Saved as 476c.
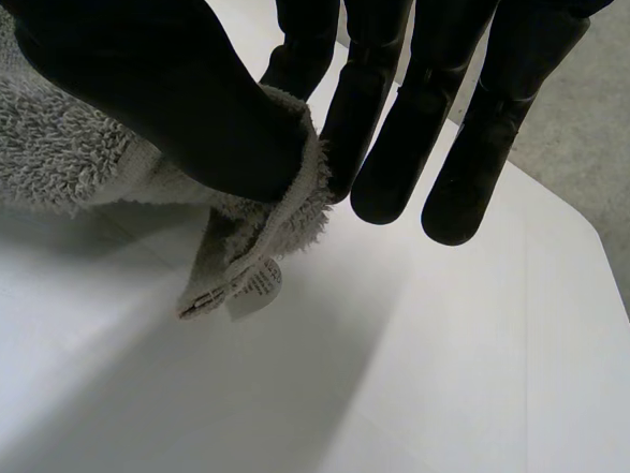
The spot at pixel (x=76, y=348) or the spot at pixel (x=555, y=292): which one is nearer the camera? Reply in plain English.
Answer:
The spot at pixel (x=76, y=348), it seems.
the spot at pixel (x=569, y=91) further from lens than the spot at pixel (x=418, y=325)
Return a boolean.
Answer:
true
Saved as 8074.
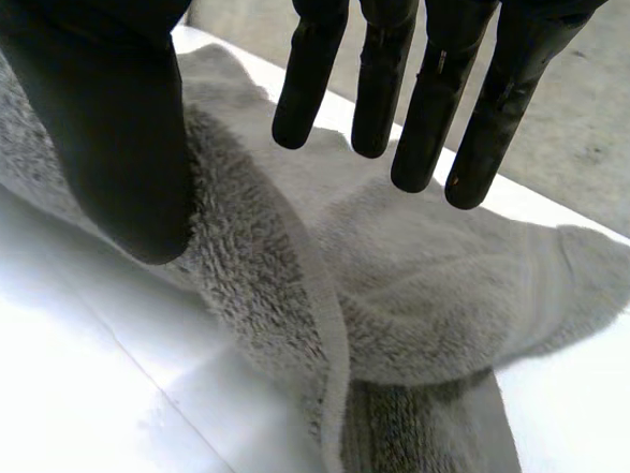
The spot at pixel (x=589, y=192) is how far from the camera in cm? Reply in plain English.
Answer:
52.5cm or so.
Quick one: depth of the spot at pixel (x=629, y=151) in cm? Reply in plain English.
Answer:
49.0cm, roughly.
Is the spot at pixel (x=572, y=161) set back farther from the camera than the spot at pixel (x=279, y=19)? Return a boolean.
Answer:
false
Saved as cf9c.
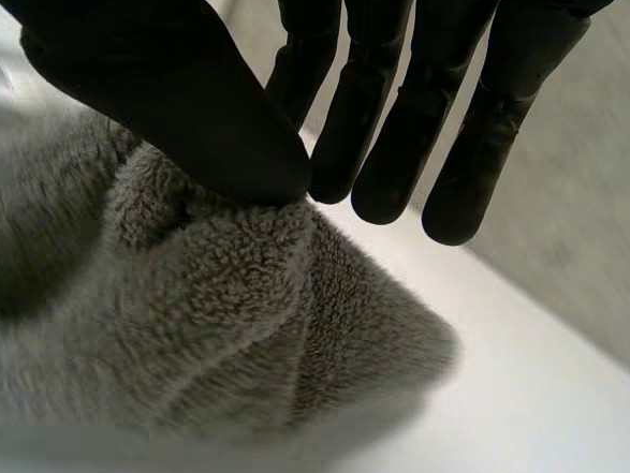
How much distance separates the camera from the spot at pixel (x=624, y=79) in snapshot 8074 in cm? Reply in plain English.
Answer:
Estimated at 47.5cm.
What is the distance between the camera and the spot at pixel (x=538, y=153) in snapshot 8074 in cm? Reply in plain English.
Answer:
Estimated at 54.9cm.
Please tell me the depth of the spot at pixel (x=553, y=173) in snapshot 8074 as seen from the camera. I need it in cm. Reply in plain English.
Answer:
About 54.5cm.
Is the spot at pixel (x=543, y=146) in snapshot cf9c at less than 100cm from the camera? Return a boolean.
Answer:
true
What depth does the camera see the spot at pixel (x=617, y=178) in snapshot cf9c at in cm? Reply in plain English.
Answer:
Roughly 52.1cm from the viewpoint.
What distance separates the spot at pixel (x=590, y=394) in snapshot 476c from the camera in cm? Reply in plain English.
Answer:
The spot at pixel (x=590, y=394) in snapshot 476c sits about 28.6cm away.
